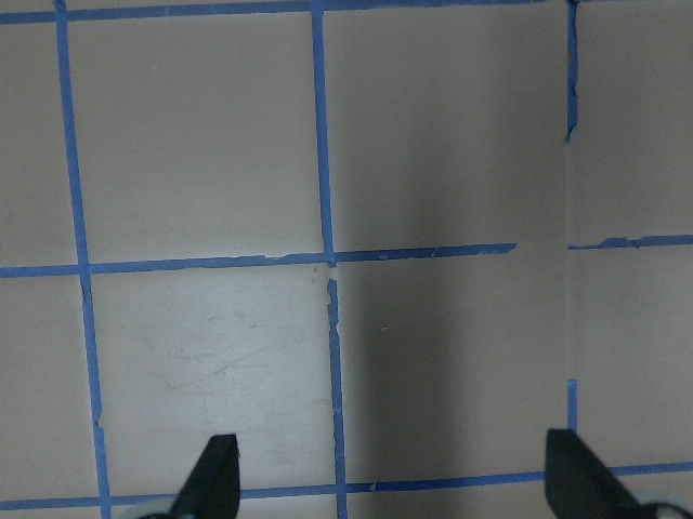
**What's the length of the vector from the surface at (17,234) to the surface at (369,267)?**
The distance separating the surface at (17,234) and the surface at (369,267) is roughly 342mm.

**Could you estimate how far the surface at (39,348) is from the camera?**
The range from the camera to the surface at (39,348) is 494mm.

**how far away is the surface at (140,357) from the camera in this shot**
The depth of the surface at (140,357) is 498mm.

**is the surface at (506,344) closer than 300mm to the camera
True or false?**
false

**How much distance separates the camera from the surface at (605,228)?**
The surface at (605,228) is at a depth of 500mm.

